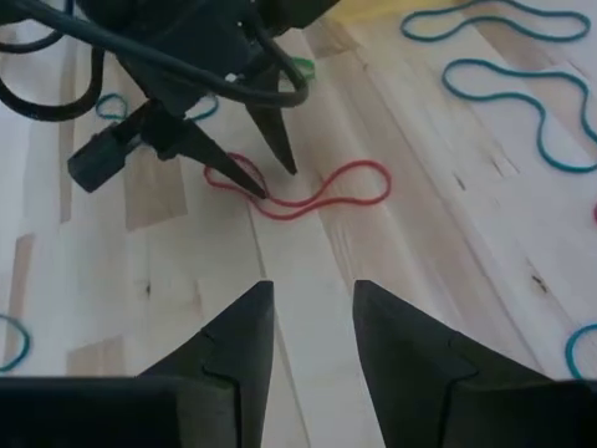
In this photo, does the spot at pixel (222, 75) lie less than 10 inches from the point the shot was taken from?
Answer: yes
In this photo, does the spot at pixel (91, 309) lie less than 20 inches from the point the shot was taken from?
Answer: yes
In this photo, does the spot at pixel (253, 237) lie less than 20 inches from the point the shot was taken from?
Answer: yes
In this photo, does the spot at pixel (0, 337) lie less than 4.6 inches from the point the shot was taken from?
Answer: no
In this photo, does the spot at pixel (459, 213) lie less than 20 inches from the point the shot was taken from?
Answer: yes
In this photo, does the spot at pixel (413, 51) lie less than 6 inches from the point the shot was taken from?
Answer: no
